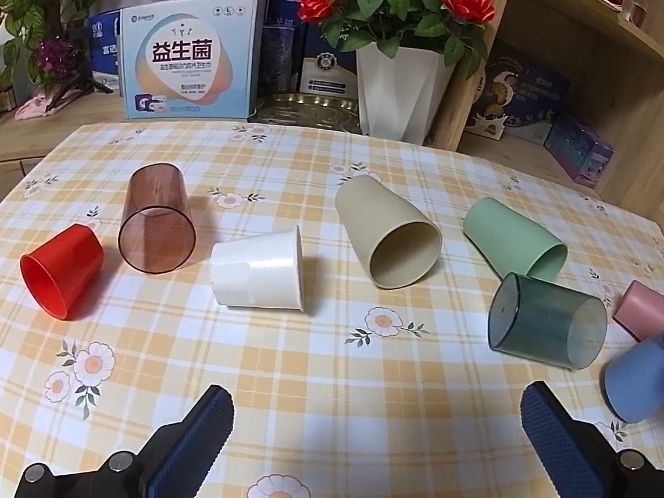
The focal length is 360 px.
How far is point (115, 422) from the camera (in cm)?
18.0
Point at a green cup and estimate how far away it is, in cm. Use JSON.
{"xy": [511, 241], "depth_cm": 32.5}
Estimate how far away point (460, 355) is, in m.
0.283
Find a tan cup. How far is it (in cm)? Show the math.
Position in the image: (392, 249)
Edge pixels: (360, 176), (418, 279)
Size in pixels = sqrt((418 - 360)^2 + (279 - 176)^2) = 118 px
True size ≈ 11.5 cm
Distance from the camera = focal length * true size / size in pixels = 360 * 11.5 / 118 = 35.1 cm
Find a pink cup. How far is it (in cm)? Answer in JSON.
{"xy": [646, 312], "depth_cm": 31.7}
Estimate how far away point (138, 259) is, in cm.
25.6
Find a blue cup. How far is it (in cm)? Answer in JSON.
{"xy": [650, 375], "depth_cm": 22.8}
